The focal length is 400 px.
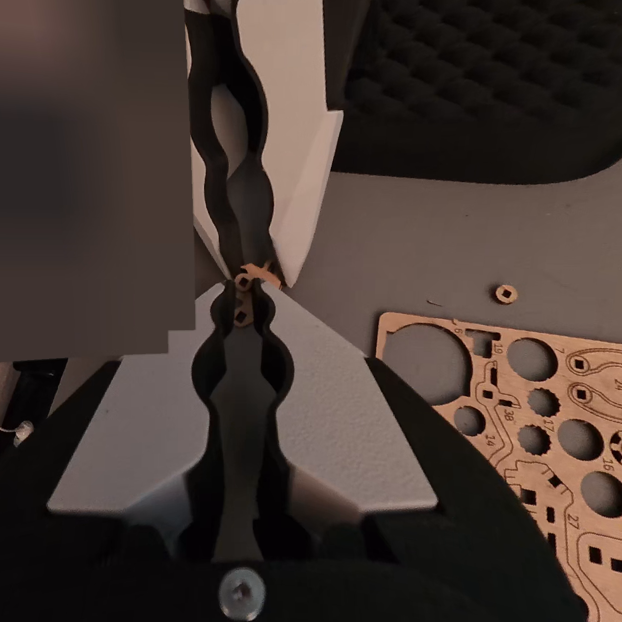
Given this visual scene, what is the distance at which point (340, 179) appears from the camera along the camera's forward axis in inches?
7.39

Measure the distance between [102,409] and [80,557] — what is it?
0.098 feet

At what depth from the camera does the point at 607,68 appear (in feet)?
0.608

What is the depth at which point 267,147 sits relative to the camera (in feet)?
0.414

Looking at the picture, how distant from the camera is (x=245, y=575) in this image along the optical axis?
0.167 ft

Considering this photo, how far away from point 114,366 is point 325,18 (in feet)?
0.349

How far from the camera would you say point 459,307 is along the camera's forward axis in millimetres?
165

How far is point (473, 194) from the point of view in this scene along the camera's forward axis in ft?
0.607

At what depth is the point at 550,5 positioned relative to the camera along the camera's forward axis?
0.656 feet

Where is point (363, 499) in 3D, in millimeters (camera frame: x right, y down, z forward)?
(8, 31, 67)

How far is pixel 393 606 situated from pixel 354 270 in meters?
0.132

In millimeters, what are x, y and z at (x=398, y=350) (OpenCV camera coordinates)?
(31, 16, 158)

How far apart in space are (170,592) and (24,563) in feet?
0.077

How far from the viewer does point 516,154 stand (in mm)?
177

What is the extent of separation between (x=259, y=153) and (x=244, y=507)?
0.120 metres

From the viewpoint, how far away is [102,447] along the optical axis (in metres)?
0.068

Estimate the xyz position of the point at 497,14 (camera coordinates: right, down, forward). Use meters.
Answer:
(0.081, -0.134, 0.199)
